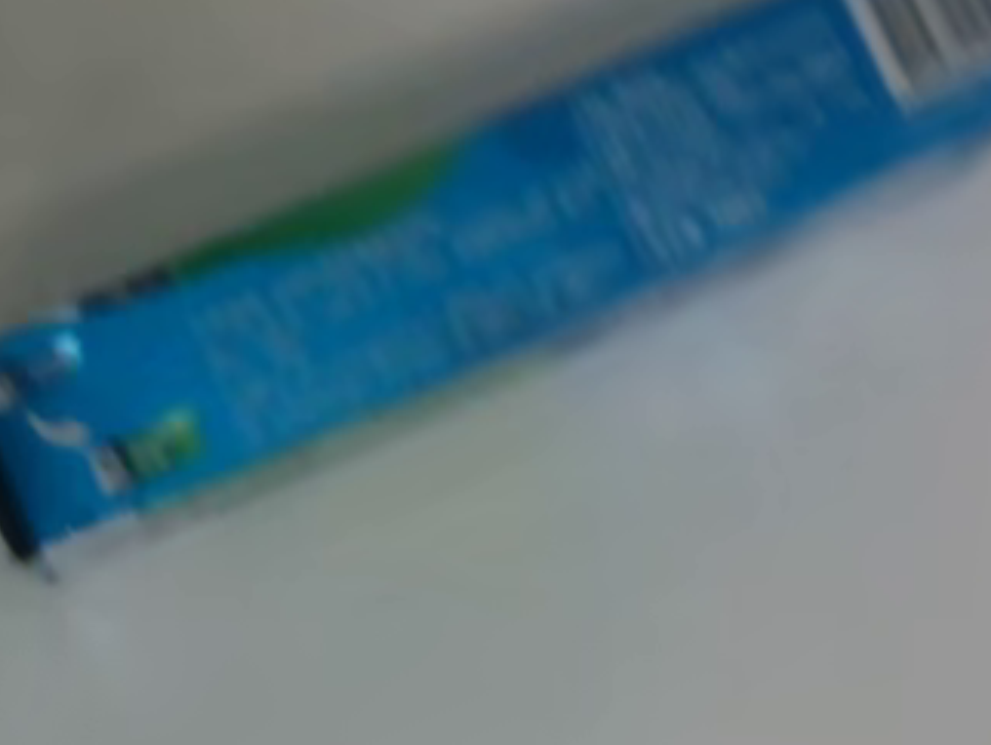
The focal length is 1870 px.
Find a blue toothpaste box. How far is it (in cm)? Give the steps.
Location: (469, 253)
Endpoints: (471, 135), (561, 338)
Apparent size = sqrt((561 - 471)^2 + (338 - 135)^2) = 222 px
Real size: about 4.4 cm
Depth = focal length * real size / apparent size = 1870 * 4.4 / 222 = 37.1 cm
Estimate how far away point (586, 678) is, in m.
0.42
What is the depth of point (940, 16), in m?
0.38
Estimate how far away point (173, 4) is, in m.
0.43
